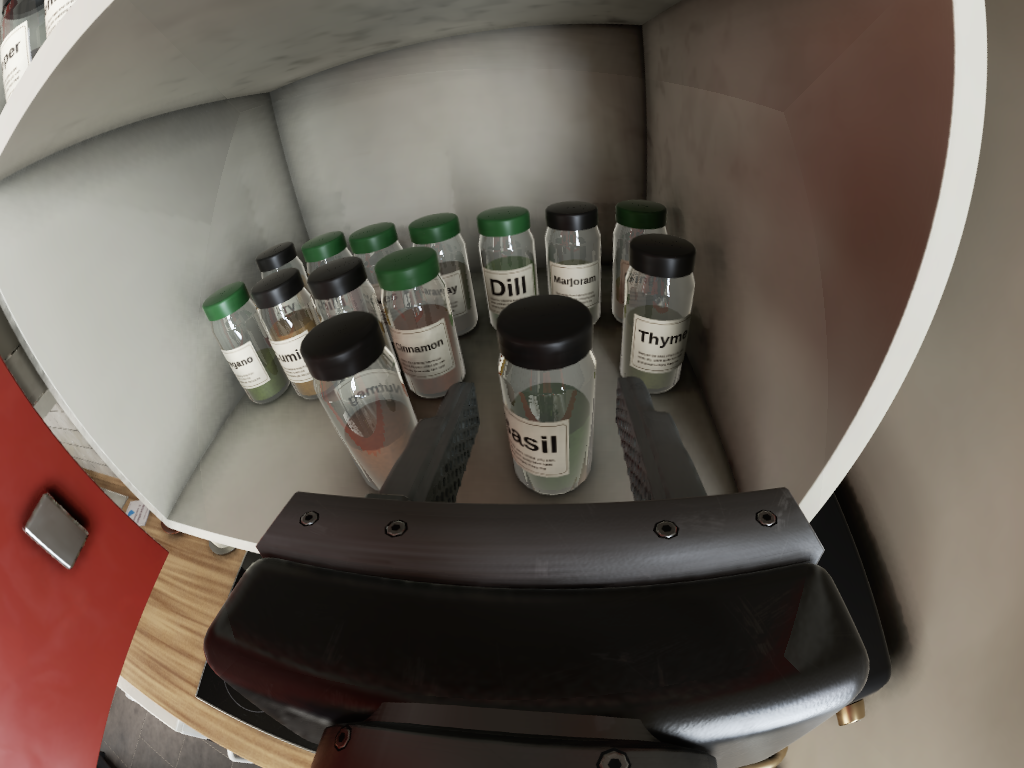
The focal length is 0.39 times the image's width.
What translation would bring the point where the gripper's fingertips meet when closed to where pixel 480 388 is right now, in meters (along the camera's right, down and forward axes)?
(-0.036, -0.004, 0.110)

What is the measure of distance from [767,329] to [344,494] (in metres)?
0.237

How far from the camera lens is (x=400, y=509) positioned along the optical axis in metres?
0.077

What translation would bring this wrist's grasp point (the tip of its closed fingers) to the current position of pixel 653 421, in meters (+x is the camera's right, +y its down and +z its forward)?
(0.031, 0.005, -0.042)

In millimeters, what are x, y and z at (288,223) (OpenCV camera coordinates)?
(-237, -170, 358)

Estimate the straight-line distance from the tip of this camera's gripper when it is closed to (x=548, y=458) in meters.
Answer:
0.031

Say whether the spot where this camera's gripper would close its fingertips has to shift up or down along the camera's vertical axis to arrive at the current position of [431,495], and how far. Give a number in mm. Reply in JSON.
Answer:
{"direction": "down", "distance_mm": 23}

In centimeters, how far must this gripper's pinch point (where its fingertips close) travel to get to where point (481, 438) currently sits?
8.6

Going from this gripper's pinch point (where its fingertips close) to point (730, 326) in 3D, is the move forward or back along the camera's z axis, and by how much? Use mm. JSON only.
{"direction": "forward", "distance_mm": 33}

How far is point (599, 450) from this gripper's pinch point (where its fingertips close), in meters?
0.075

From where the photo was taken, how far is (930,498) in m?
0.232

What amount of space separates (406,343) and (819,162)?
0.229 m

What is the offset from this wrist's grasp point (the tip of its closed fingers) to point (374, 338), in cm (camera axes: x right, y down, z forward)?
(-7.3, -2.6, 0.0)

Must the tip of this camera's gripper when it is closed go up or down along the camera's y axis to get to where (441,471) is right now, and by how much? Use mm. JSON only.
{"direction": "down", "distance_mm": 18}

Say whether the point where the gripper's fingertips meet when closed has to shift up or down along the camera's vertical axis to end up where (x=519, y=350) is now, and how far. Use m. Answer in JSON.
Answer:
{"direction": "up", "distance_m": 0.019}

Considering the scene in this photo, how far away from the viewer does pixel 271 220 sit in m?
0.329

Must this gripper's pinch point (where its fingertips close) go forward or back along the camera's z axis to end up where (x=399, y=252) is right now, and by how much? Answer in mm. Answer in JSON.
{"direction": "forward", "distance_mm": 70}

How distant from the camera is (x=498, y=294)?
0.297 meters

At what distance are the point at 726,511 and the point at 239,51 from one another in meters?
0.292

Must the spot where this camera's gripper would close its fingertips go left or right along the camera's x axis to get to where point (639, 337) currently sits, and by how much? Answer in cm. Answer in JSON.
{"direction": "right", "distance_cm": 6.1}
